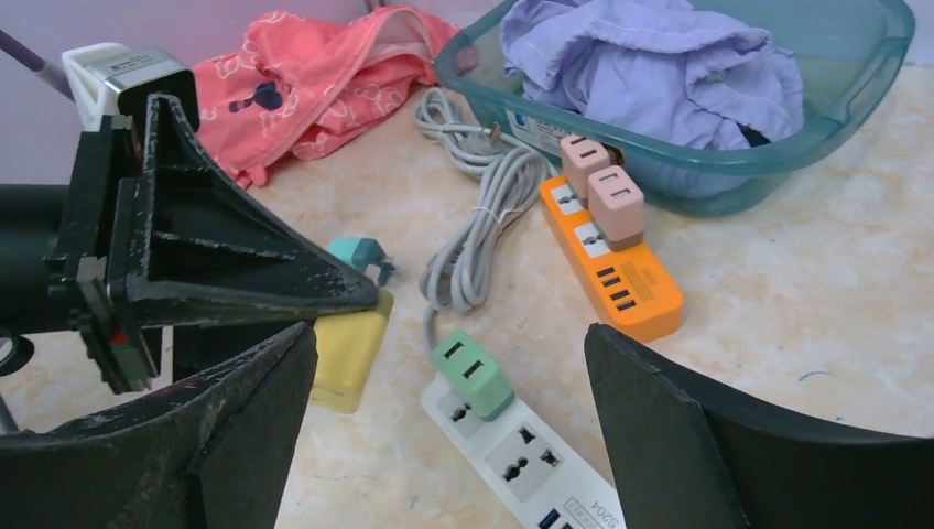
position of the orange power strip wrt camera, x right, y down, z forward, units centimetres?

(11.2, 1.7, 32.0)

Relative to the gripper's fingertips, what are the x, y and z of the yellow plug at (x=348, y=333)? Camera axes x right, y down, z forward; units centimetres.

(-4.2, 0.5, 3.4)

